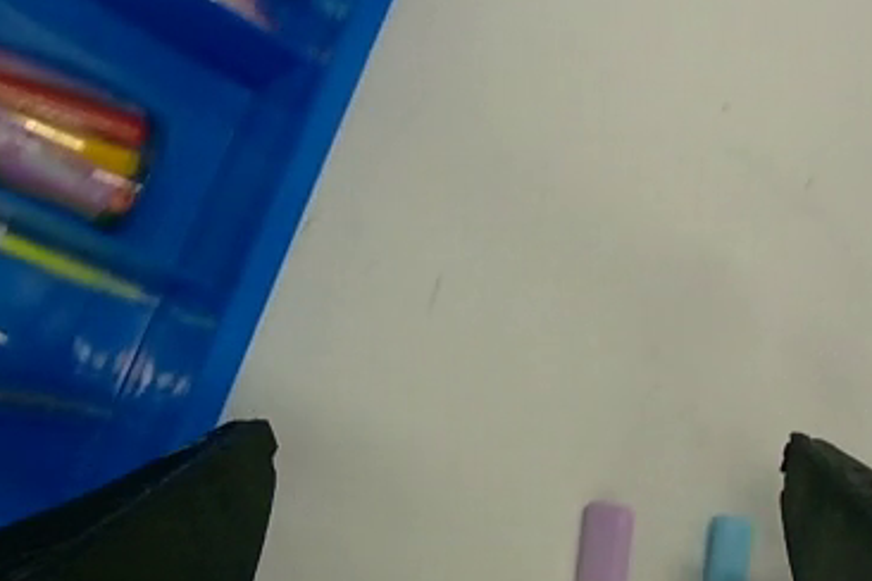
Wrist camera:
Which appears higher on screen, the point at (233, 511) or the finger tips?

the finger tips

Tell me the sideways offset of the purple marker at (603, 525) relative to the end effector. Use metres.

right: 0.026 metres

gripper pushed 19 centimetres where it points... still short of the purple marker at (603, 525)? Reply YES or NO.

NO

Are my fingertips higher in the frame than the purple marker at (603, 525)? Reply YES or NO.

YES

